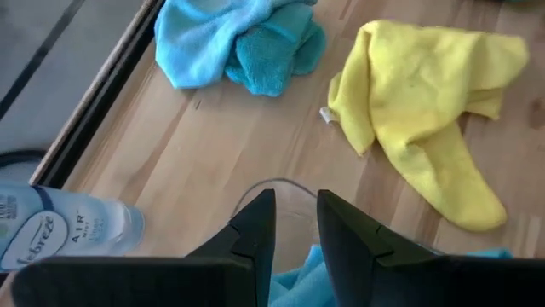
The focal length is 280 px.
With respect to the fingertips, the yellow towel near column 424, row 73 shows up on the right side of the frame.
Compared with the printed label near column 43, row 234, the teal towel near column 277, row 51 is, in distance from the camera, farther.
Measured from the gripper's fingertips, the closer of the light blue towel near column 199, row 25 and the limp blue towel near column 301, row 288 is the limp blue towel.
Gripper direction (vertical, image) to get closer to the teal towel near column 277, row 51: up.
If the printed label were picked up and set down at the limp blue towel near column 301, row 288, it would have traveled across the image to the right.
